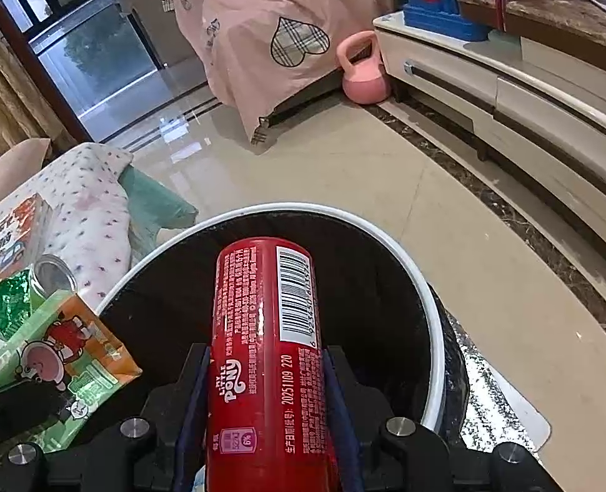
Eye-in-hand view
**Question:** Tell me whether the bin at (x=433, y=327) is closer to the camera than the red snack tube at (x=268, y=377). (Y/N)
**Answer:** N

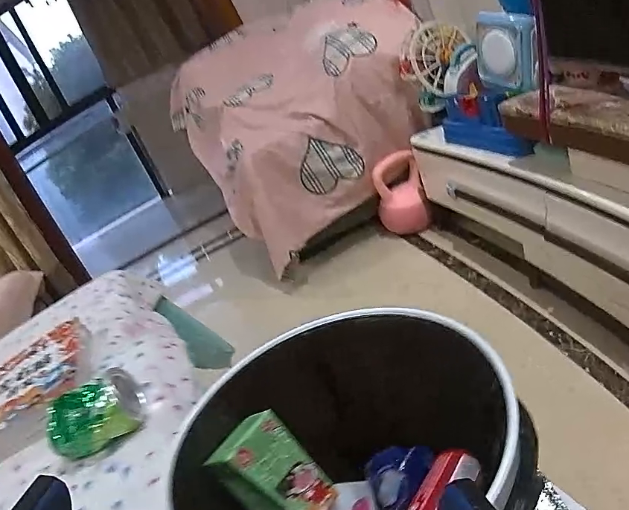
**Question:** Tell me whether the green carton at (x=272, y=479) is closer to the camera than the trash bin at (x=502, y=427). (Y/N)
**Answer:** N

